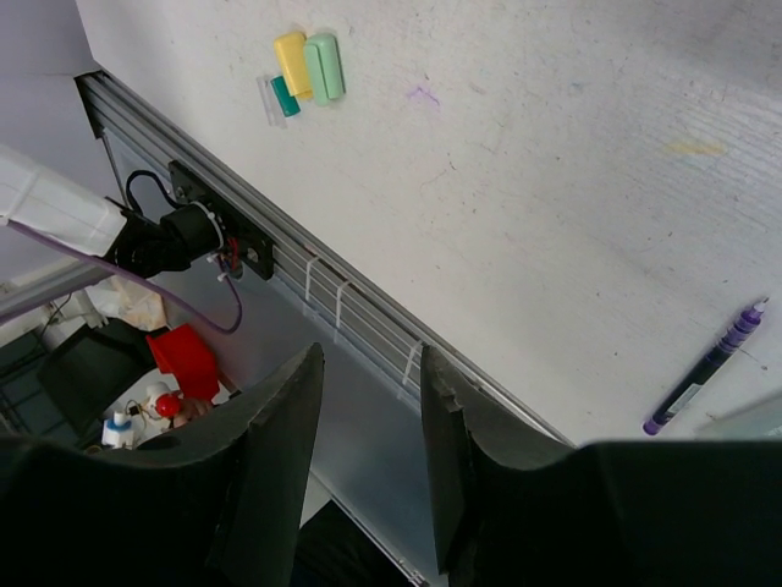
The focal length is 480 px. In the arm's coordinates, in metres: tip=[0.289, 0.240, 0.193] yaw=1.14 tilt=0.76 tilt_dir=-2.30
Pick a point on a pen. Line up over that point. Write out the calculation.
Pen: at (745, 324)
Spot straight below the gripper: (605, 177)
Gap right in the image ~ 0.088 m
Gap up in the image ~ -0.049 m
Image right, in the arm's axes = (cos(yaw), sin(yaw)) = (cos(1.14), sin(1.14)) = (0.418, 0.909)
Image up, in the arm's axes = (-sin(yaw), cos(yaw)) = (-0.909, 0.418)
Move = gap right * image right + gap up * image up = 0.088 * (0.418, 0.909) + (-0.049) * (-0.909, 0.418) = (0.081, 0.060) m
New position = tip + move = (0.289, 0.240) + (0.081, 0.060) = (0.370, 0.300) m
Distance to move = sqrt(0.081**2 + 0.060**2) = 0.101 m
Already lined up (within 0.02 m)? 0.101 >= 0.02, so no
